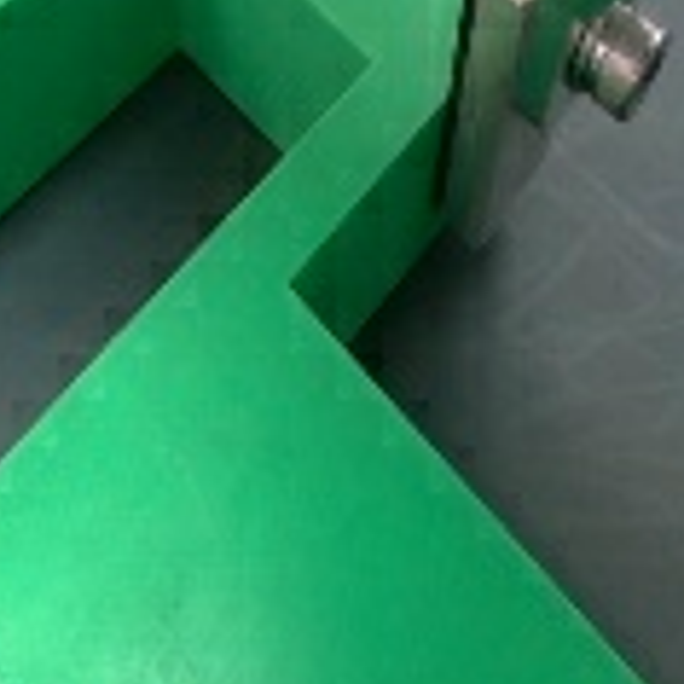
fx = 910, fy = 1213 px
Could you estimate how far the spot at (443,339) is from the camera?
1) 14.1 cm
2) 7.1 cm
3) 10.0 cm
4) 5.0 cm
1

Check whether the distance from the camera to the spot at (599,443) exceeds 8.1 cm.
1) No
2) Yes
2

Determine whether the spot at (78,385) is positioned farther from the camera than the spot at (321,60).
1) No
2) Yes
1

